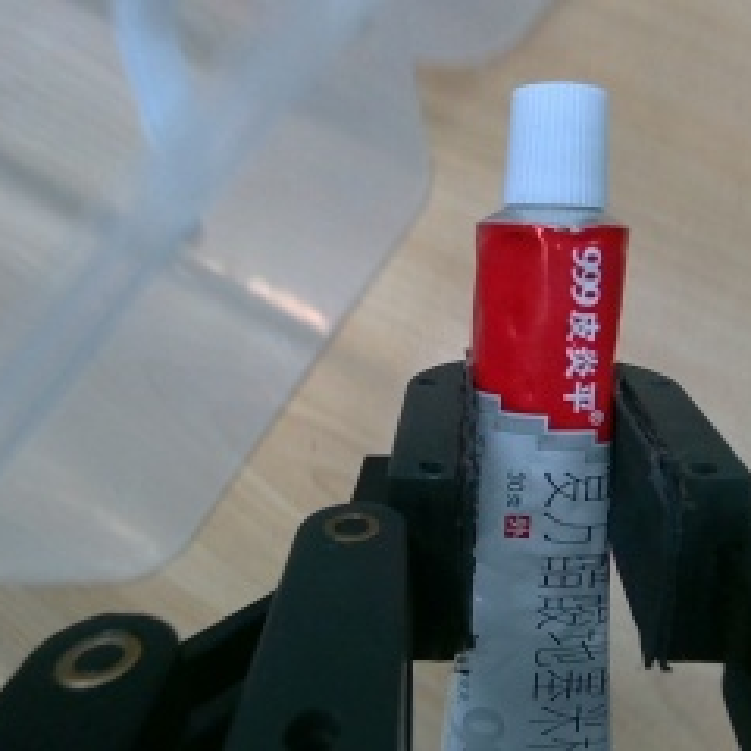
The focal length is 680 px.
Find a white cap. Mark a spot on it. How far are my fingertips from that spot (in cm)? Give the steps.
Where the fingertips would meet: at (531, 414), depth: about 11.2 cm
White cap: at (558, 111), depth: about 8.7 cm
Forward = object depth - fingertip depth = 8.7 - 11.2 = -2.5 cm
Right of the fingertips: about 0.2 cm
Down from the fingertips: about -4.1 cm
Straight-line distance = sqrt(forward^2 + right^2 + down^2) = sqrt((-2.5)^2 + 0.2^2 + (-4.1)^2) = 4.8 cm
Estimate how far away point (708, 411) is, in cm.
19.7
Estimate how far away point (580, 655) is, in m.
0.09
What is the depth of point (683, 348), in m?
0.20
